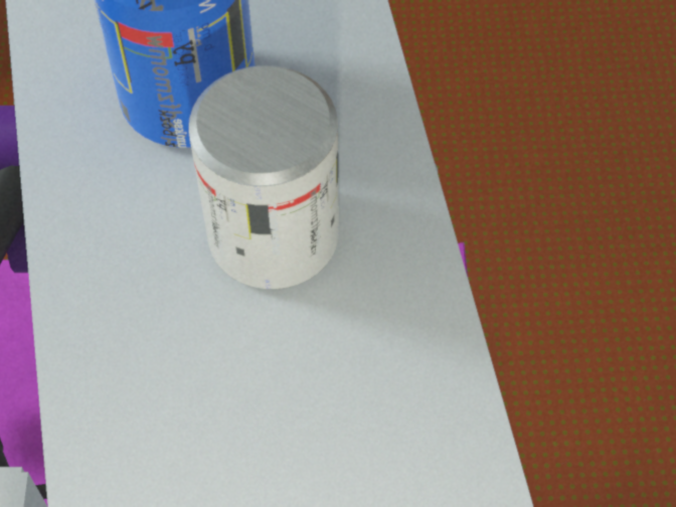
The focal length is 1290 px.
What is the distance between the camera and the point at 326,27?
0.81 m

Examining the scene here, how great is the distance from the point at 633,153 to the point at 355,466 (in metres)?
1.92

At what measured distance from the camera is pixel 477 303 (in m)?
2.31

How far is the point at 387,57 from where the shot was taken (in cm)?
79.6

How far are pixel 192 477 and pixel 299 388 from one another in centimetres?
7.3

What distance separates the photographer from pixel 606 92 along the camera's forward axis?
8.372 ft

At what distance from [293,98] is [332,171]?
4.2 cm

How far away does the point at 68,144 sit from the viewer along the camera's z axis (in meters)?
0.76

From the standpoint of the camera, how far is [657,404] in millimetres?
2202

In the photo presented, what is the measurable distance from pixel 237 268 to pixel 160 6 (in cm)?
14.5

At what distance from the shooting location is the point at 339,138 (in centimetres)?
76.5

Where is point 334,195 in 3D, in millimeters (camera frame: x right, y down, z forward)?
(-2, -30, 672)

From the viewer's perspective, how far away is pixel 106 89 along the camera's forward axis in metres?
0.79

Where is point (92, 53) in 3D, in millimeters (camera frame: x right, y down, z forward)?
(-153, -124, 799)

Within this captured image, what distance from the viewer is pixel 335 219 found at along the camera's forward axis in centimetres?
69.4

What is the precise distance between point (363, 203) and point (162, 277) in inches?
4.83

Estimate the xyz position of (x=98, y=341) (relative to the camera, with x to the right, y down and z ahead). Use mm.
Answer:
(-130, 48, 696)
